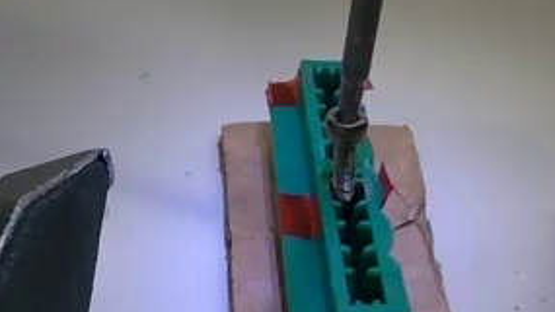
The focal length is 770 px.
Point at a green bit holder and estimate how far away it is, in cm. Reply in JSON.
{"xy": [345, 297], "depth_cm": 8.8}
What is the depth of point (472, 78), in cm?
13.8
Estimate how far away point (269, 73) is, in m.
0.135
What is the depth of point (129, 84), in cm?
13.0
